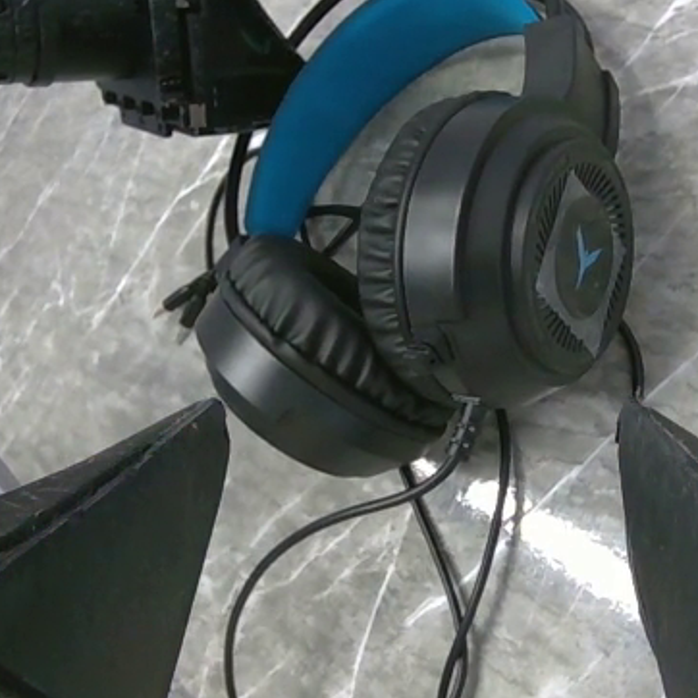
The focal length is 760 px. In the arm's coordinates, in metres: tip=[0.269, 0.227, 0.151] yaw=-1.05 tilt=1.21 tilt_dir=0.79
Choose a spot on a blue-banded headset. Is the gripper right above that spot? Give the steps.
Blue-banded headset: at (483, 297)
Spot straight below the gripper: (669, 463)
Error right in the picture ≈ -0.017 m
Error up in the picture ≈ 0.040 m
Picture right, in the arm's axes = (cos(yaw), sin(yaw)) = (cos(-1.05), sin(-1.05)) = (0.498, -0.867)
Picture up, in the arm's axes = (-sin(yaw), cos(yaw)) = (0.867, 0.498)
Move = error right × picture right + error up × picture up = -0.017 × (0.498, -0.867) + 0.040 × (0.867, 0.498) = (0.026, 0.035) m
New position = tip + move = (0.269, 0.227) + (0.026, 0.035) = (0.295, 0.262) m
Distance to move = √(0.026² + 0.035²) = 0.044 m
Lined up (within 0.02 m)? 0.044 ≥ 0.02, so no
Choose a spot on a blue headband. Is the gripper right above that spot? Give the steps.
Blue headband: at (432, 14)
Spot straight below the gripper: (669, 463)
Error right in the picture ≈ -0.076 m
Error up in the picture ≈ 0.188 m
Picture right, in the arm's axes = (cos(yaw), sin(yaw)) = (cos(-1.05), sin(-1.05)) = (0.498, -0.867)
Picture up, in the arm's axes = (-sin(yaw), cos(yaw)) = (0.867, 0.498)
Move = error right × picture right + error up × picture up = -0.076 × (0.498, -0.867) + 0.188 × (0.867, 0.498) = (0.125, 0.160) m
New position = tip + move = (0.269, 0.227) + (0.125, 0.160) = (0.394, 0.387) m
Distance to move = √(0.125² + 0.160²) = 0.203 m
Lined up (within 0.02 m)? 0.203 ≥ 0.02, so no
